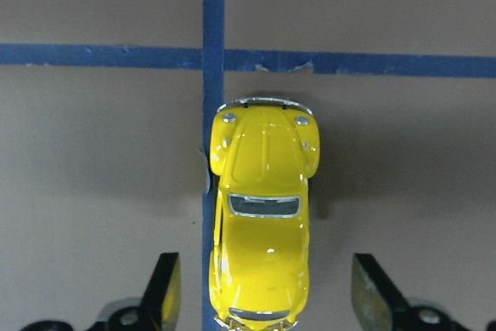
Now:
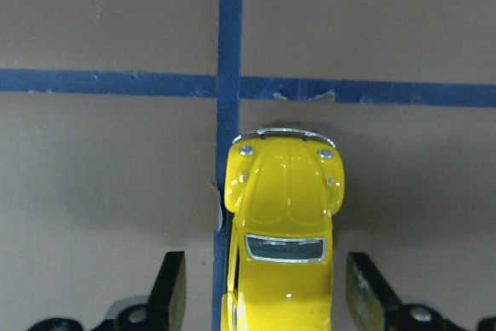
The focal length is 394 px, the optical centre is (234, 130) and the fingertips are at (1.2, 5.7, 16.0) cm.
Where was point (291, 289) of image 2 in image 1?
[269, 241]
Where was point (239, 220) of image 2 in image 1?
[223, 182]
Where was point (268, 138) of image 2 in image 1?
[250, 106]
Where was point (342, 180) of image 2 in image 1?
[318, 145]
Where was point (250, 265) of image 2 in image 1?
[233, 220]
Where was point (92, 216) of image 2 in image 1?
[89, 182]
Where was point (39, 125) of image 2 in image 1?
[38, 96]
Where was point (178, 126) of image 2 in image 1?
[167, 96]
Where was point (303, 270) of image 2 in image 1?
[280, 224]
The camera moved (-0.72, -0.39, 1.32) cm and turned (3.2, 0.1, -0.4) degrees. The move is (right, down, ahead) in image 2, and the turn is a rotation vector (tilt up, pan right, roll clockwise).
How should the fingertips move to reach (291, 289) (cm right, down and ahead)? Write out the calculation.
In image 1: (269, 241)
Lens distortion: small
Corrected for the turn = (269, 241) rotated by (-3.2, -0.1, 0.4) degrees = (268, 265)
Shift in y = 265 - 289 = -24 px
Pixels from centre = 265 - 130 = 135 px
Depth = (focal length * move down - pixels from centre * move ahead) / shift = (394 * (-0.39) - 135 * 1.32) / (-24) = (-153.66 - 178.2) / (-24) = -331.86 / (-24) = 13.8 cm
Right of the camera = (x - centre x) * depth / focal length = (291 - 234) * 13.8 / 394 = 2.0 cm
Down from the camera = (y - centre y) * depth / focal length = (289 - 130) * 13.8 / 394 = 5.6 cm
From the fingertips = (right, down, depth) - fingertips = (2.0, 5.6, 13.8) - (1.2, 5.7, 16.0) = (0.8, -0.1, -2.2) cm
Would closing now pinch that exact spot? yes
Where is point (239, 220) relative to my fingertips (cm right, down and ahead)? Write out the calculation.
In image 1: (223, 182)
Lens distortion: small
Corrected for the turn = (223, 182) rotated by (-3.2, -0.1, 0.4) degrees = (222, 204)
Shift in x = 222 - 239 = -17 px
Pixels from centre = 222 - 234 = -12 px
Depth = (focal length * move right - pixels from centre * move ahead) / shift = (394 * (-0.72) - (-12) * 1.32) / (-17) = (-283.68 - (-15.84)) / (-17) = -267.84 / (-17) = 15.8 cm
Right of the camera = (x - centre x) * depth / focal length = (239 - 234) * 15.8 / 394 = 0.2 cm
Down from the camera = (y - centre y) * depth / focal length = (220 - 130) * 15.8 / 394 = 3.6 cm
From the fingertips = (right, down, depth) - fingertips = (0.2, 3.6, 15.8) - (1.2, 5.7, 16.0) = (-1.0, -2.1, -0.2) cm
Would closing now pinch that exact spot? no
